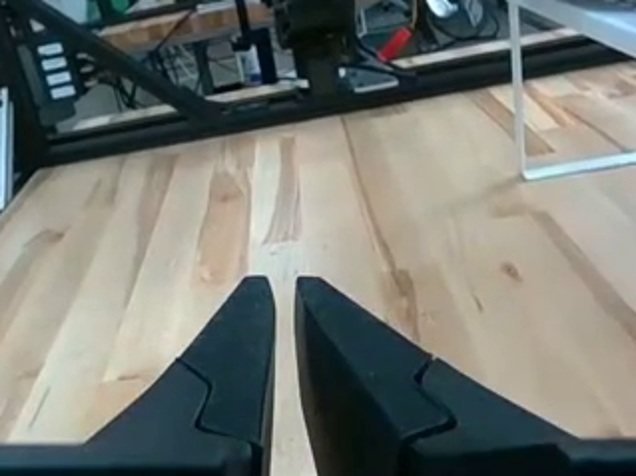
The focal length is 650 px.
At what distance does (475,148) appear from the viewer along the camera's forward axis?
61.7 centimetres

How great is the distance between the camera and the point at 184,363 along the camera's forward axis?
0.073 meters

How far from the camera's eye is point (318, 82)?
0.760 metres

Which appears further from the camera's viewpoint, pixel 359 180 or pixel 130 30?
pixel 130 30

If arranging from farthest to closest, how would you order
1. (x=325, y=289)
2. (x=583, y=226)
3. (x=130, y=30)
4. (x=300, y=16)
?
(x=130, y=30) → (x=300, y=16) → (x=583, y=226) → (x=325, y=289)

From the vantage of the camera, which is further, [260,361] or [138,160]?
[138,160]

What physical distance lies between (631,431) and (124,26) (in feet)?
5.634

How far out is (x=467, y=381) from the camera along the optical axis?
2.88 inches

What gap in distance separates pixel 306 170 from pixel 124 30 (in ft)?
4.247

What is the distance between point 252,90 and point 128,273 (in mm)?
377

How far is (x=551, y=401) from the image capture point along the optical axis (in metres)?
0.340

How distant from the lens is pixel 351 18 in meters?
0.712

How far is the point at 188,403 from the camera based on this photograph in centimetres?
6.4

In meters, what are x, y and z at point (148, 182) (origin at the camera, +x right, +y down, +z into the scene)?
(-0.182, -0.060, 0.676)

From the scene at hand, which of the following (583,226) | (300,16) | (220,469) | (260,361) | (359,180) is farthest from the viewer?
(300,16)

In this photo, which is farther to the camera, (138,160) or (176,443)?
(138,160)

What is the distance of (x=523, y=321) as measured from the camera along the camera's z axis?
0.396 metres

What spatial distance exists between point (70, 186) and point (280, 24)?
0.983 ft

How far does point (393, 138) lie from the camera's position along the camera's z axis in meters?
0.673

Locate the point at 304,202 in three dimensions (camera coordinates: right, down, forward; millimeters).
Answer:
(-14, -32, 574)

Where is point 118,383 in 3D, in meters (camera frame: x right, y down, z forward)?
(-0.123, 0.089, 0.390)

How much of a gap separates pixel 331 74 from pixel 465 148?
21.0 cm

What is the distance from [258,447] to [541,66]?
0.789 metres
